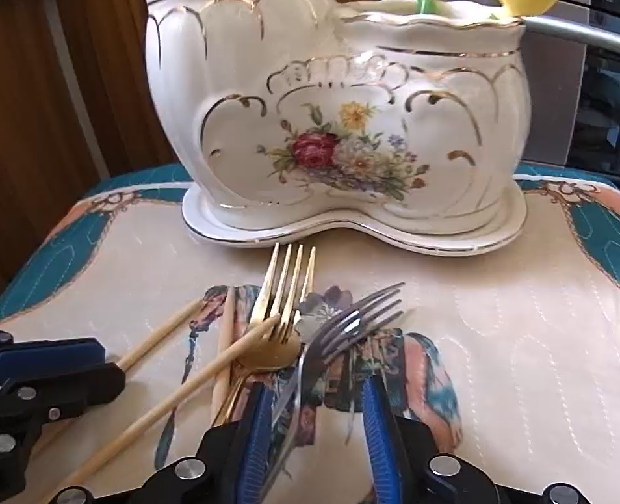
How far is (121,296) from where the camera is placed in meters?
0.199

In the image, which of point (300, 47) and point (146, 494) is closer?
point (146, 494)

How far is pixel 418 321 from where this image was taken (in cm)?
16.4

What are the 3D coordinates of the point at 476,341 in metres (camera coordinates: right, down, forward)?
(0.068, 0.036, 0.152)

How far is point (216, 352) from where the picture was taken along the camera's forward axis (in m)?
0.164

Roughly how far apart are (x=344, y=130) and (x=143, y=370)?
0.132 meters

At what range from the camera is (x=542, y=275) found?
174 mm

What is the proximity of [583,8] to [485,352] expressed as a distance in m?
0.415

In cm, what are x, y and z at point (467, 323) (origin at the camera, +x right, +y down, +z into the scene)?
(6.7, 2.9, 15.9)

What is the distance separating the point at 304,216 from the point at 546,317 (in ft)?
0.406

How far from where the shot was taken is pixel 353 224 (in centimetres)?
18.8

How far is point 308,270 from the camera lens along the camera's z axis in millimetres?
179

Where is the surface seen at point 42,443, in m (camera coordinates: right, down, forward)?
(-0.119, 0.080, 0.132)

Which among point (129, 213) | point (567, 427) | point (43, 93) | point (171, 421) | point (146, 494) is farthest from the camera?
point (43, 93)

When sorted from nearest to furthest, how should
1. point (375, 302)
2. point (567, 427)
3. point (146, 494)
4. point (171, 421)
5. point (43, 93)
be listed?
point (146, 494) < point (567, 427) < point (171, 421) < point (375, 302) < point (43, 93)

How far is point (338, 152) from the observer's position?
6.34 inches

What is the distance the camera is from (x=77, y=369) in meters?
0.135

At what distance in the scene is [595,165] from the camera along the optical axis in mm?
1203

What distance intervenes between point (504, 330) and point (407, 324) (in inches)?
1.68

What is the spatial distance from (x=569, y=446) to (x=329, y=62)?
0.553ft

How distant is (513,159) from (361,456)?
133 mm

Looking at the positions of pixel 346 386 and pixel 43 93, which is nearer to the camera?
pixel 346 386
